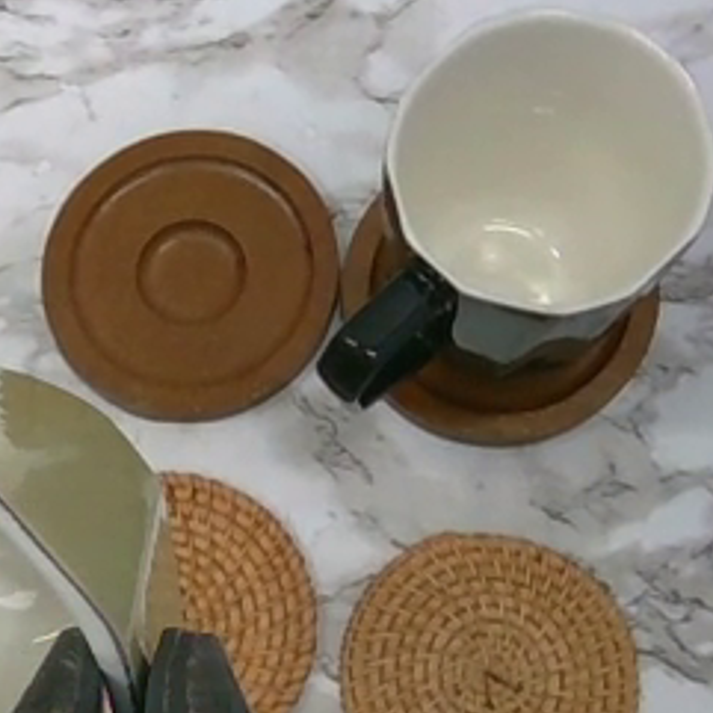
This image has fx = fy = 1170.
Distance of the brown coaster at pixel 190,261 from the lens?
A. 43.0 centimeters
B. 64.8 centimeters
A
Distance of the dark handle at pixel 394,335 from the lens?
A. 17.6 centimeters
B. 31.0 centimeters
B
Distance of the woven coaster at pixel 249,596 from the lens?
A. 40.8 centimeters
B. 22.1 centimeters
A
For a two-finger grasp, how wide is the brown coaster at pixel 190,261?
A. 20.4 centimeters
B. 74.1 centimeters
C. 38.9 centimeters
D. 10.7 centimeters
D
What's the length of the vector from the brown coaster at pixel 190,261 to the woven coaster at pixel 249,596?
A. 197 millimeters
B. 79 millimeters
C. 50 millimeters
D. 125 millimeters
D
